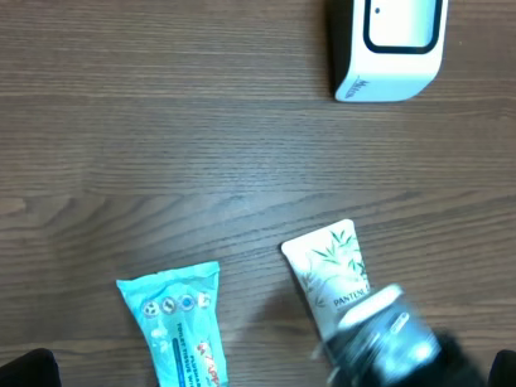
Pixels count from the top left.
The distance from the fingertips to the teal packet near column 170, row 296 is 268 millimeters.
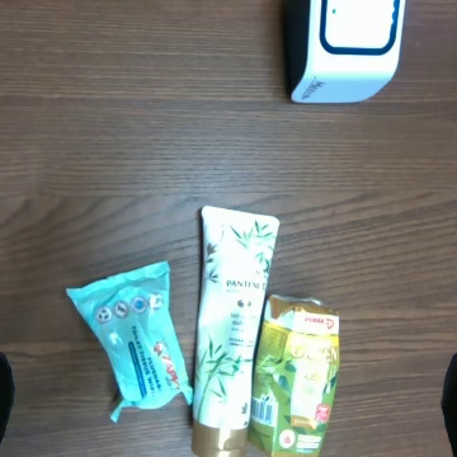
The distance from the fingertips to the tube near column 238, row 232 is 281 millimeters.
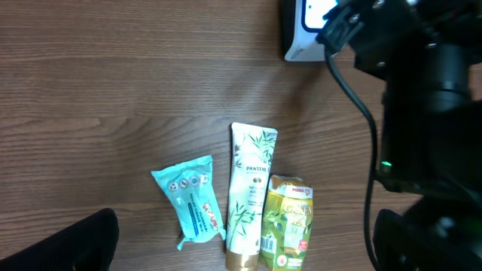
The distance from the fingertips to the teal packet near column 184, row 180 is 261 millimeters.
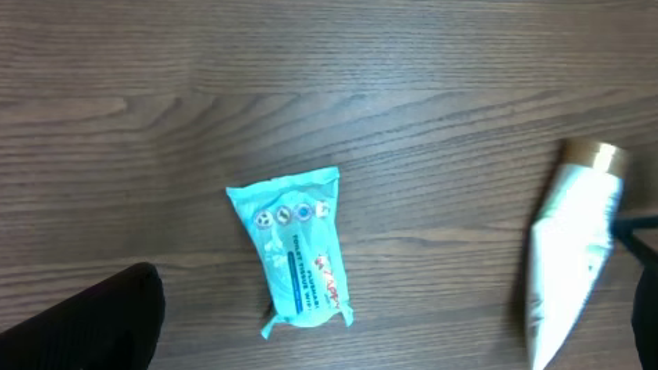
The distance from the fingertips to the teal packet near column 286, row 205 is 269 millimeters.
